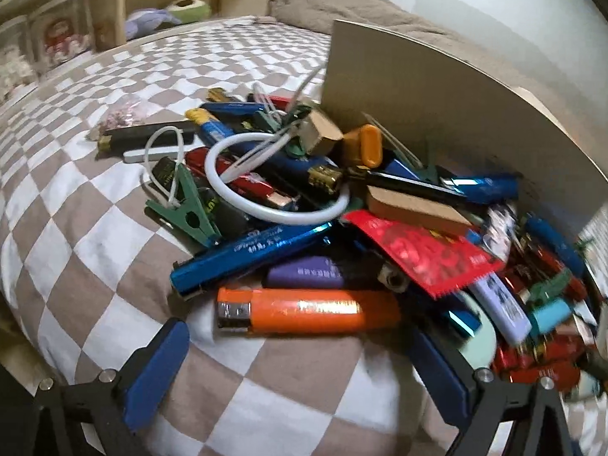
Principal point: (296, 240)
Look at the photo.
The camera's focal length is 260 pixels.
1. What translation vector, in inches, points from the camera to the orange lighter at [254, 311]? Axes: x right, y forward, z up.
(-0.6, 4.0, -1.0)
